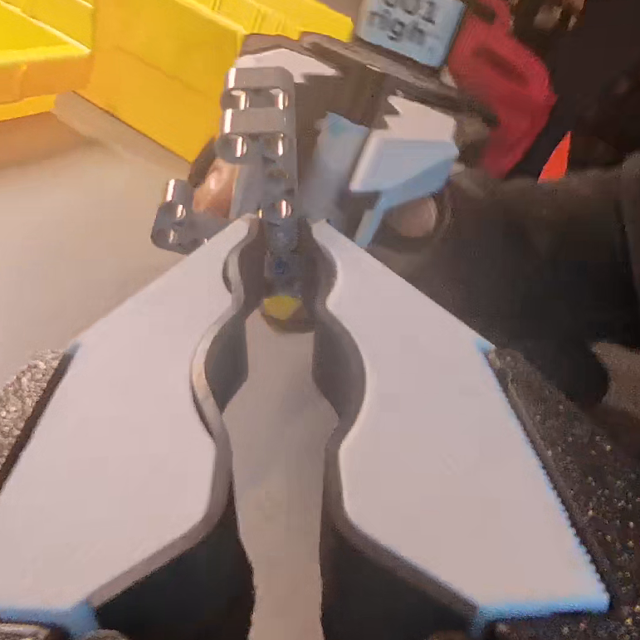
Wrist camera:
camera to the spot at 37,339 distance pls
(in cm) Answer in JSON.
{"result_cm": 28.4}
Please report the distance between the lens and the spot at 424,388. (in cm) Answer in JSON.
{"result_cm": 9.1}
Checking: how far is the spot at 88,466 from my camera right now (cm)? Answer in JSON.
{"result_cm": 7.8}
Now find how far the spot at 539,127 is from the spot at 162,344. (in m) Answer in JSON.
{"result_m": 1.106}
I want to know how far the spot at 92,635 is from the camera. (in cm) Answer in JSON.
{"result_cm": 6.2}
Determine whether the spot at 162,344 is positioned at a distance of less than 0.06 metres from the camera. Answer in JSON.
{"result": false}
